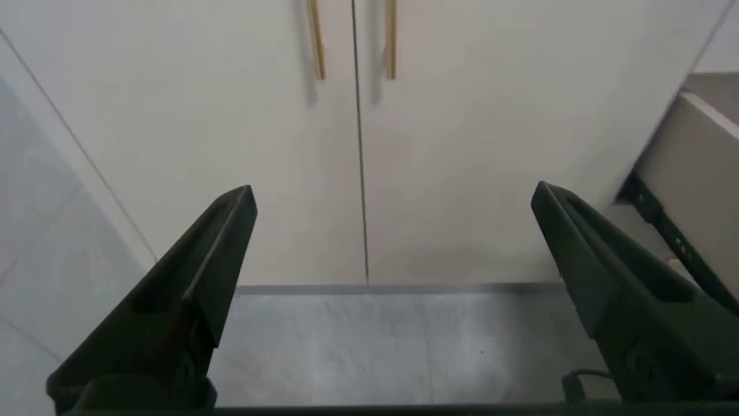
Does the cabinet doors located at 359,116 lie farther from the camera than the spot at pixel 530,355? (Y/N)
N

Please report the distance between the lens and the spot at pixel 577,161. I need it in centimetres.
Approx. 54.5 centimetres

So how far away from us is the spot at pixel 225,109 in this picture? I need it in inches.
Approx. 18.9 inches

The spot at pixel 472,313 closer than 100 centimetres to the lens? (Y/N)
Y

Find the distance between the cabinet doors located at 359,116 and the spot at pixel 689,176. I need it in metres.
Approx. 0.428 metres

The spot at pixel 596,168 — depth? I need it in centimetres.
Approx. 55.4 centimetres

